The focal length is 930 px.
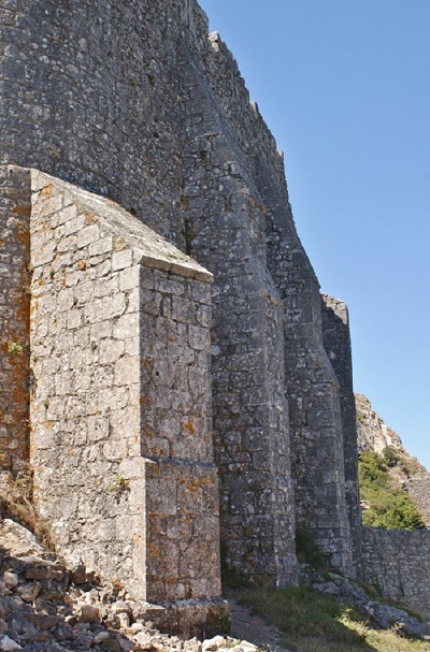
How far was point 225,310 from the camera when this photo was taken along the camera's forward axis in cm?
1319

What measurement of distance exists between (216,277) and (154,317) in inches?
181

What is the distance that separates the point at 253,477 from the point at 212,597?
12.2 ft

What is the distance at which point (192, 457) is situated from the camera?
9.01 m

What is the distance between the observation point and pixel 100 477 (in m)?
8.82

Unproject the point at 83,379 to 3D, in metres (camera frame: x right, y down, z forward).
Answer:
(-1.32, 0.54, 9.29)

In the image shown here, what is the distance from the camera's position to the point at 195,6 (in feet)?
53.5

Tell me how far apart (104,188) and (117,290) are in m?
3.05

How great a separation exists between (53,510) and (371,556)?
12.4 meters

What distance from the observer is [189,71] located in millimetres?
14828

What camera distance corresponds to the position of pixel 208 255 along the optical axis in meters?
13.7

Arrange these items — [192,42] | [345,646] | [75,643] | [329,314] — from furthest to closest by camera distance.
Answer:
[329,314] → [192,42] → [345,646] → [75,643]

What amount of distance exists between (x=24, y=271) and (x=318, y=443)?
7208 millimetres

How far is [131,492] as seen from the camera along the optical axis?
27.7 ft

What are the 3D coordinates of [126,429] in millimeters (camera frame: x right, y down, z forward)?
(-831, 967, 8695)

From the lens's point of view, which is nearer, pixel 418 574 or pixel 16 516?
pixel 16 516

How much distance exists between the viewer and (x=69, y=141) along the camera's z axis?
37.0 ft

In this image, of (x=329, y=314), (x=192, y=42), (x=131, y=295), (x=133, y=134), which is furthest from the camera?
(x=329, y=314)

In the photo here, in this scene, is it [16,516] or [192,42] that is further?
[192,42]

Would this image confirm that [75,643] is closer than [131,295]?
Yes

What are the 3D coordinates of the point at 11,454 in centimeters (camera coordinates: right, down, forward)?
(-214, 135, 973)

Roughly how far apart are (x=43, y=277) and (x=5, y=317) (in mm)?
595

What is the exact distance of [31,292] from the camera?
10266 mm
